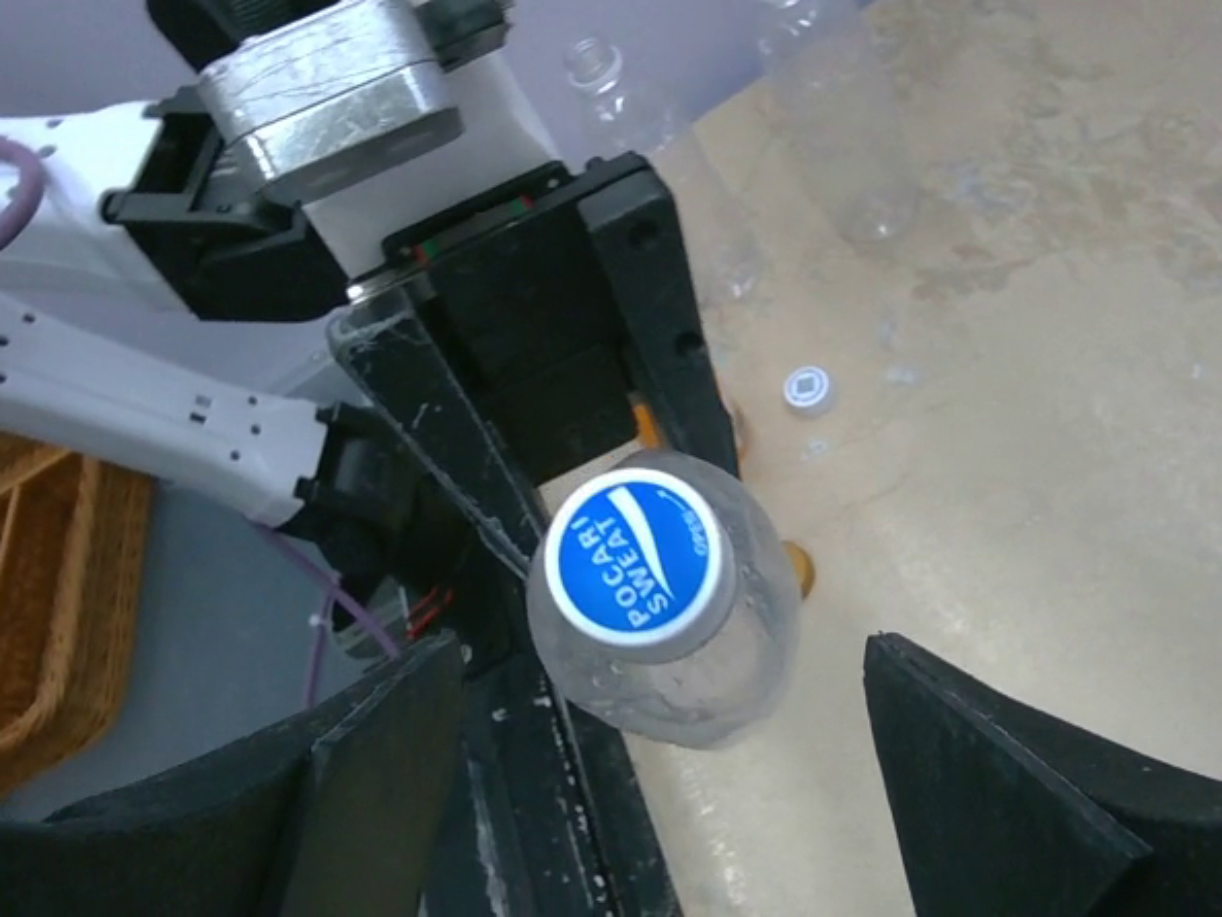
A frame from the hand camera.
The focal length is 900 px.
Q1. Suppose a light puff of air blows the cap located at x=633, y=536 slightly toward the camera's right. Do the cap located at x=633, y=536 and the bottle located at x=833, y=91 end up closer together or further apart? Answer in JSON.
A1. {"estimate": "closer together"}

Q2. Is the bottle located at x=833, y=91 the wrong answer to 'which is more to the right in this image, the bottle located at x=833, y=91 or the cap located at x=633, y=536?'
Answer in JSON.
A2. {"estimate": "no"}

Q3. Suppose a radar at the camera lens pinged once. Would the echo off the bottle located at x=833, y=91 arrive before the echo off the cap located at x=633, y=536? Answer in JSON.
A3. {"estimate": "no"}

